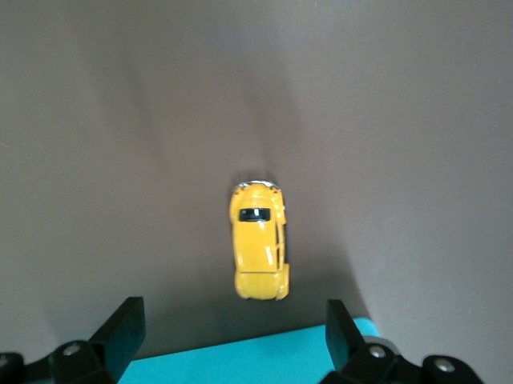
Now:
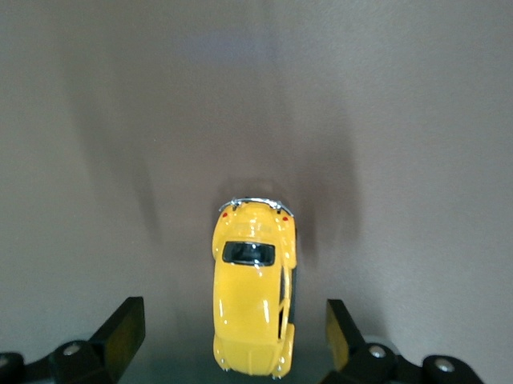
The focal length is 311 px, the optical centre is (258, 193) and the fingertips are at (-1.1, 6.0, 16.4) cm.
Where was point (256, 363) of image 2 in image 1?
[265, 290]
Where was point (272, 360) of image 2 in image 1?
[275, 285]
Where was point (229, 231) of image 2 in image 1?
[240, 203]
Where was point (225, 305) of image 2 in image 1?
[241, 248]
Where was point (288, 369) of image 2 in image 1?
[287, 292]
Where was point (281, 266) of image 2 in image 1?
[275, 221]
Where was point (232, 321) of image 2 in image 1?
[247, 258]
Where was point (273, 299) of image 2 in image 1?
[271, 242]
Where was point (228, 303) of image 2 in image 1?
[243, 247]
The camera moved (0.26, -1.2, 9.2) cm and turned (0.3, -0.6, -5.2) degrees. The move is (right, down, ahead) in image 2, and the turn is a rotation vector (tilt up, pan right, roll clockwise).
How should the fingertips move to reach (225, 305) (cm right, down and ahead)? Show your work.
In image 1: (241, 248)
Lens distortion: small
With the camera's turn undone = (241, 248) rotated by (-0.3, 0.6, 5.2) degrees = (239, 248)
Disparity in y = 248 - 305 = -57 px
Pixels from centre = 248 - 193 = 55 px
Depth = (focal length * move down - pixels from centre * move ahead) / disparity = (311 * (-1.2) - 55 * 9.2) / (-57) = (-373.2 - 506) / (-57) = -879.2 / (-57) = 15.4 cm
Right of the camera = (x - centre x) * depth / focal length = (225 - 258) * 15.4 / 311 = -1.6 cm
Down from the camera = (y - centre y) * depth / focal length = (305 - 193) * 15.4 / 311 = 5.5 cm
Offset = (right, down, depth) - fingertips = (-1.6, 5.5, 15.4) - (-1.1, 6.0, 16.4) = (-0.5, -0.5, -1.0) cm
Between the fingers? yes
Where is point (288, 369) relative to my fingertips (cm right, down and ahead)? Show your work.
In image 1: (287, 292)
Lens distortion: small
With the camera's turn undone = (287, 292) rotated by (-0.3, 0.6, 5.2) degrees = (281, 296)
Disparity in y = 296 - 369 = -73 px
Pixels from centre = 296 - 193 = 103 px
Depth = (focal length * move down - pixels from centre * move ahead) / disparity = (311 * (-1.2) - 103 * 9.2) / (-73) = (-373.2 - 947.6) / (-73) = -1320.8 / (-73) = 18.1 cm
Right of the camera ≈ 1.8 cm
Down from the camera ≈ 10.4 cm
Offset = (right, down, depth) - fingertips = (1.8, 10.4, 18.1) - (-1.1, 6.0, 16.4) = (2.9, 4.4, 1.7) cm
Between the fingers? no
